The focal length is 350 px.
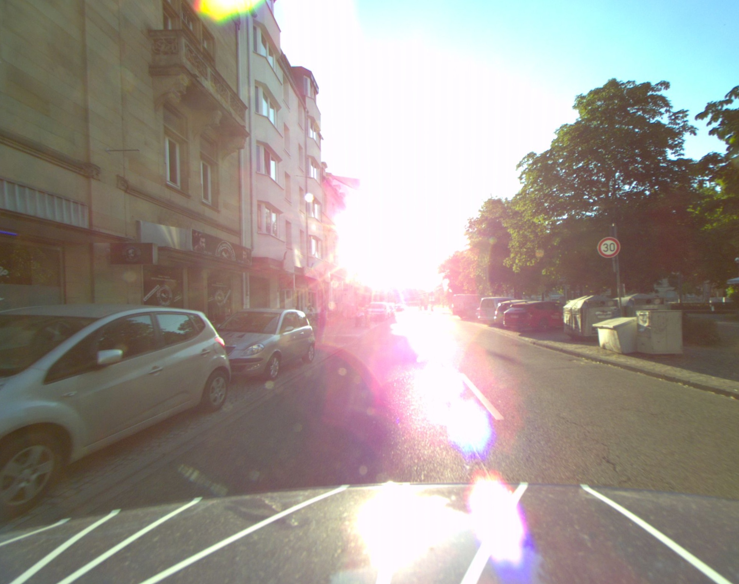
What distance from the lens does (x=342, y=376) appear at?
8403mm

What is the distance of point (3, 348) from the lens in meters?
3.58

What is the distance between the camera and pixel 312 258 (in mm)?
24592

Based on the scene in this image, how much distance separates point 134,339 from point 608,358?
10.3m

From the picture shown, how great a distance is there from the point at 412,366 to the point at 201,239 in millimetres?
7181

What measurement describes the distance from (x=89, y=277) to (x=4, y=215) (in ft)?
6.15

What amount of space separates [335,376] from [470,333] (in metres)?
11.3

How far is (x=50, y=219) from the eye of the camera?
7.74m

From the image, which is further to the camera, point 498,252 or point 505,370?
point 498,252

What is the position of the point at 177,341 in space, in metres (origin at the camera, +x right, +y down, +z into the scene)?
(-2.66, 0.71, 5.19)

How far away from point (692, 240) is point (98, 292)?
18806 millimetres

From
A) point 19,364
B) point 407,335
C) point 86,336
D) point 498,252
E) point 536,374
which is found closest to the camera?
point 86,336

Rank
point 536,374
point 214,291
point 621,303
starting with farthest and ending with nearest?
point 214,291
point 621,303
point 536,374

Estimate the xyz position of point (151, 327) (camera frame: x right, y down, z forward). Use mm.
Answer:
(-2610, 444, 4540)

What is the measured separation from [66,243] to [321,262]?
1862cm

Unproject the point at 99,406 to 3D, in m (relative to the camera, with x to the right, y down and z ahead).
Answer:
(-2.54, 1.10, 3.58)

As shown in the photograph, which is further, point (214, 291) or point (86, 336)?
point (214, 291)

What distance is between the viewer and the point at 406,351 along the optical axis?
1194 cm

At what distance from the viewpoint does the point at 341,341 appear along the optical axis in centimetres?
1657

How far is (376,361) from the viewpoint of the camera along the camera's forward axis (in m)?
10.3

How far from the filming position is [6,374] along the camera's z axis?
3168 mm

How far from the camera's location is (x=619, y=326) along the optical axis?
851 centimetres

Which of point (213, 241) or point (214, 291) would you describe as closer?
point (213, 241)
